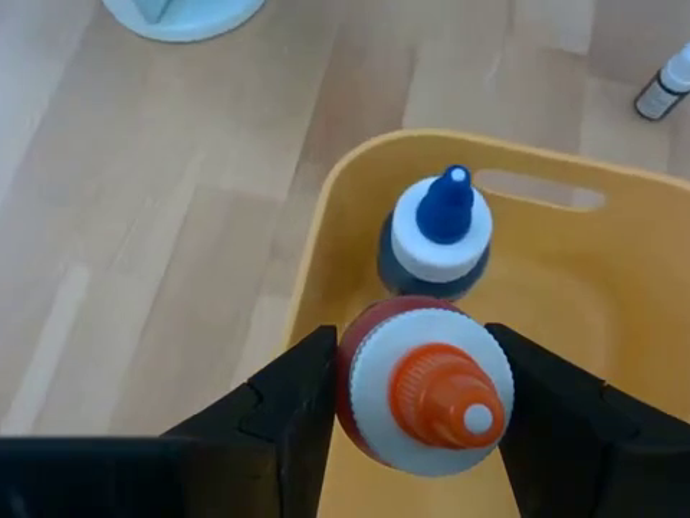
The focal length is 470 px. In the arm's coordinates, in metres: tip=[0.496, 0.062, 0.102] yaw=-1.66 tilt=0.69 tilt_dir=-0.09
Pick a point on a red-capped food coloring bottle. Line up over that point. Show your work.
Red-capped food coloring bottle: at (423, 376)
Spot straight below the gripper: (415, 344)
Error right in the image ≈ -0.002 m
Error up in the image ≈ -0.011 m
Image right, in the arm's axes = (cos(yaw), sin(yaw)) = (cos(-1.66), sin(-1.66)) = (-0.089, -0.996)
Image up, in the arm's axes = (-sin(yaw), cos(yaw)) = (0.996, -0.089)
Move = error right · image right + error up · image up = -0.002 · (-0.089, -0.996) + (-0.011) · (0.996, -0.089) = (-0.011, 0.003) m
Goal = tip + move = (0.496, 0.062) + (-0.011, 0.003) = (0.485, 0.065) m
Distance to move = √((-0.011)² + 0.003²) = 0.011 m
Lined up already (within 0.02 m)? 0.011 < 0.02, so yes
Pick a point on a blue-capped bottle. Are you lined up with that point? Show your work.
Blue-capped bottle: at (436, 232)
Spot straight below the gripper: (415, 344)
Error right in the image ≈ 0.006 m
Error up in the image ≈ 0.030 m
Image right, in the arm's axes = (cos(yaw), sin(yaw)) = (cos(-1.66), sin(-1.66)) = (-0.089, -0.996)
Image up, in the arm's axes = (-sin(yaw), cos(yaw)) = (0.996, -0.089)
Move = error right · image right + error up · image up = 0.006 · (-0.089, -0.996) + 0.030 · (0.996, -0.089) = (0.029, -0.009) m
Goal = tip + move = (0.496, 0.062) + (0.029, -0.009) = (0.525, 0.053) m
Distance to move = √(0.029² + (-0.009)²) = 0.030 m
Lined up (within 0.02 m)? 0.030 ≥ 0.02, so no
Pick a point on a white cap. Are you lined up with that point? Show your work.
White cap: at (689, 65)
Spot straight below the gripper: (415, 344)
Error right in the image ≈ 0.137 m
Error up in the image ≈ 0.140 m
Image right, in the arm's axes = (cos(yaw), sin(yaw)) = (cos(-1.66), sin(-1.66)) = (-0.089, -0.996)
Image up, in the arm's axes = (-sin(yaw), cos(yaw)) = (0.996, -0.089)
Move = error right · image right + error up · image up = 0.137 · (-0.089, -0.996) + 0.140 · (0.996, -0.089) = (0.127, -0.149) m
Goal = tip + move = (0.496, 0.062) + (0.127, -0.149) = (0.623, -0.087) m
Distance to move = √(0.127² + (-0.149)²) = 0.196 m
Lined up (within 0.02 m)? 0.196 ≥ 0.02, so no
